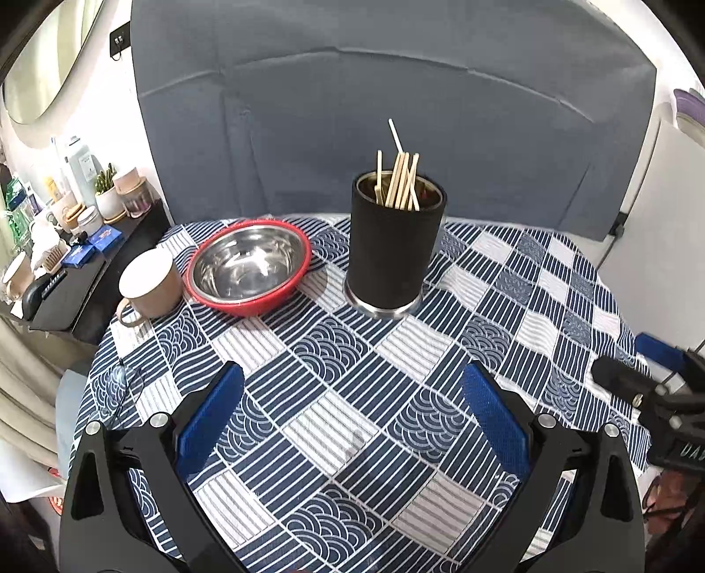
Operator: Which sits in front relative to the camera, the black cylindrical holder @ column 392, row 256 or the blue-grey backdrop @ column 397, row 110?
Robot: The black cylindrical holder is closer to the camera.
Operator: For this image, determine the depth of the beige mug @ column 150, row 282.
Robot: 303 millimetres.
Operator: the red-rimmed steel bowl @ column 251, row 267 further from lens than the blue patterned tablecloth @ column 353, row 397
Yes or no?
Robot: yes
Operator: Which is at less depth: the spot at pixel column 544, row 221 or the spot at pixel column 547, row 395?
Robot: The spot at pixel column 547, row 395.
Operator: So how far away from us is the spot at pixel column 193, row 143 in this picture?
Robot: Roughly 390 millimetres from the viewpoint.
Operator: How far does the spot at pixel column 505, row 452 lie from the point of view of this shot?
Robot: It's 66 millimetres away.
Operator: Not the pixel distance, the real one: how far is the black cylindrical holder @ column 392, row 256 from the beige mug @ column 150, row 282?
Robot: Looks like 328 millimetres.
